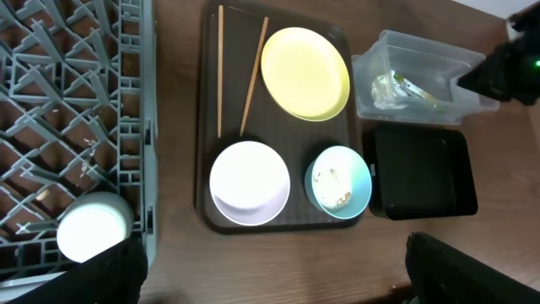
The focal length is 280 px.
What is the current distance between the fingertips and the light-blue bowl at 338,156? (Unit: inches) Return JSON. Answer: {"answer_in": 16.2}
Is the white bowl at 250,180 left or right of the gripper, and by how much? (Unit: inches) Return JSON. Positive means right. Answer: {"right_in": -1.4}
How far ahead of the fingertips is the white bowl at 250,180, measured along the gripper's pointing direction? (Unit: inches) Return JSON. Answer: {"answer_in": 11.7}
